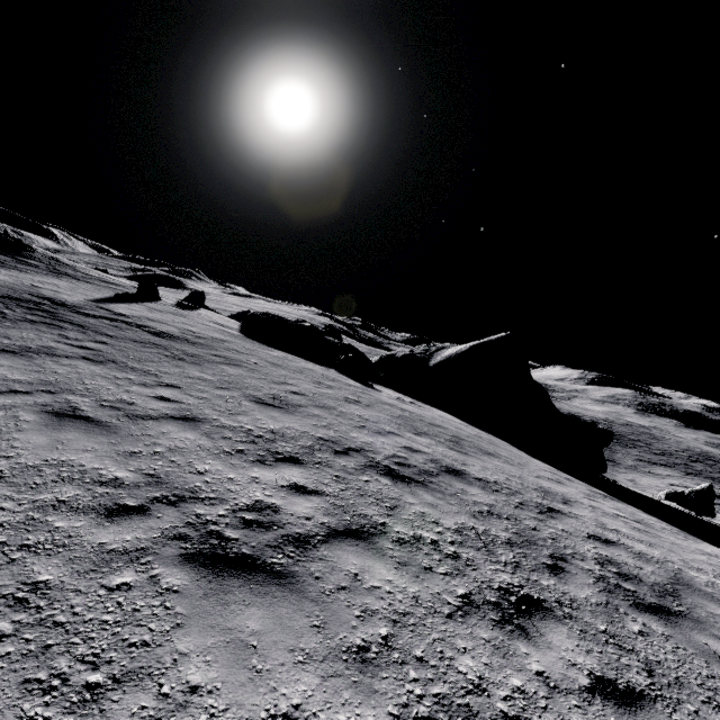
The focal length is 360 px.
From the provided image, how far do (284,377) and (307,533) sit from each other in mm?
8908

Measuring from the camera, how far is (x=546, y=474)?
39.5ft

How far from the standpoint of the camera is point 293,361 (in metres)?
16.8

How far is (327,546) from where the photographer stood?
4375 mm

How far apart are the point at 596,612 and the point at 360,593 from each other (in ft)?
10.5

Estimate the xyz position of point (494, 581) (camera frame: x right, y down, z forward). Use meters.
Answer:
(1.73, 2.84, 4.62)

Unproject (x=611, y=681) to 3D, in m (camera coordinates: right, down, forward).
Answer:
(2.46, 3.14, 3.52)

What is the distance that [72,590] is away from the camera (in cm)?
295

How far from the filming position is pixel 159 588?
317 centimetres

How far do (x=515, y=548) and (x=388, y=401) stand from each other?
30.6 ft

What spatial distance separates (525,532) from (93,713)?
6.15m

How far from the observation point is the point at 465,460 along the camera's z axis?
9.75 m

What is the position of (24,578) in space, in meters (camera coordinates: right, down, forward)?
(-2.74, 1.78, 2.93)

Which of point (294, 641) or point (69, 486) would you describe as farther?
point (69, 486)

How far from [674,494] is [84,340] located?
24251 millimetres

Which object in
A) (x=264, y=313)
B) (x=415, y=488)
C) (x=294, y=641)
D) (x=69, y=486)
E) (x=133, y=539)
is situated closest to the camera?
(x=294, y=641)

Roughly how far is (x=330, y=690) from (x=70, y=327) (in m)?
13.2

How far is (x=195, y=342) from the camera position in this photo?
1466 cm

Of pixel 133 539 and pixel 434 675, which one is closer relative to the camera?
pixel 434 675

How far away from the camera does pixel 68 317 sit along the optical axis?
1293cm

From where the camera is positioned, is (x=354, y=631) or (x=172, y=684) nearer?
(x=172, y=684)

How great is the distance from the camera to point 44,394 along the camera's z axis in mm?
6402

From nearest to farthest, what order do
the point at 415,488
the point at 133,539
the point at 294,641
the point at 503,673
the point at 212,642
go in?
1. the point at 212,642
2. the point at 294,641
3. the point at 503,673
4. the point at 133,539
5. the point at 415,488
